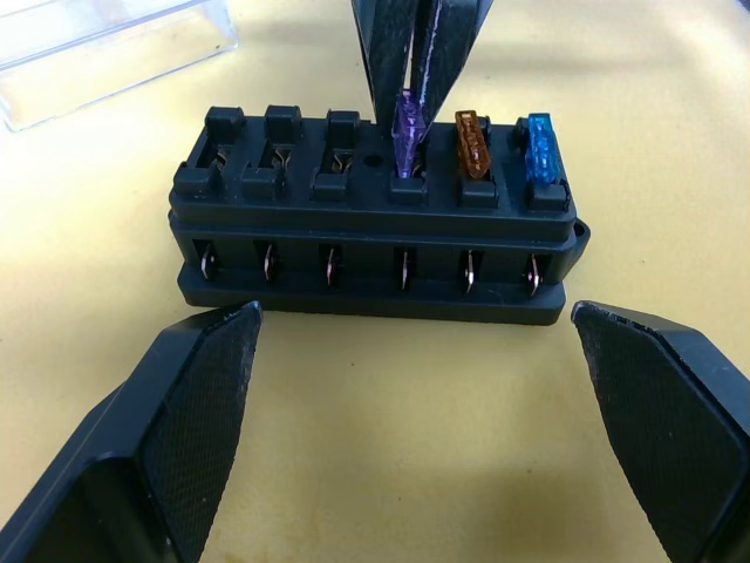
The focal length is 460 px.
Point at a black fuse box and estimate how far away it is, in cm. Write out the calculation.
Pixel: (375, 236)
Edge pixels: (374, 314), (383, 139)
Size in the image = √((383 - 374)² + (314 - 139)²) = 175 px
Physical size ≈ 4.2 cm
Depth = focal length · physical size / size in the image = 460 · 4.2 / 175 = 11.0 cm
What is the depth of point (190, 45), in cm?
19.9
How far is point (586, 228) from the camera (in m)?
0.118
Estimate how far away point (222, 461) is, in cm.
7.8
